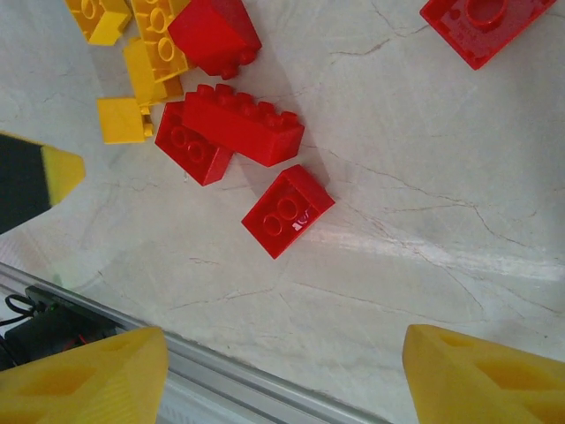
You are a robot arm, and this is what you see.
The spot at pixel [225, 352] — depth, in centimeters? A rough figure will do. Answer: approximately 31 centimeters
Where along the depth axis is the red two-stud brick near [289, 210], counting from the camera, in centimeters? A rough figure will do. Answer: approximately 20 centimeters
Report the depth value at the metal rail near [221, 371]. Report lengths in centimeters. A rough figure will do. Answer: approximately 32 centimeters
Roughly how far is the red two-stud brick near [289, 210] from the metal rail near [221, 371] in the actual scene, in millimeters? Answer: approximately 204 millimeters
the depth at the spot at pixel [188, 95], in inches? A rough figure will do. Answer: approximately 8 inches
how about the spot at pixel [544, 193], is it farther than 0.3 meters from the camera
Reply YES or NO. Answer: NO
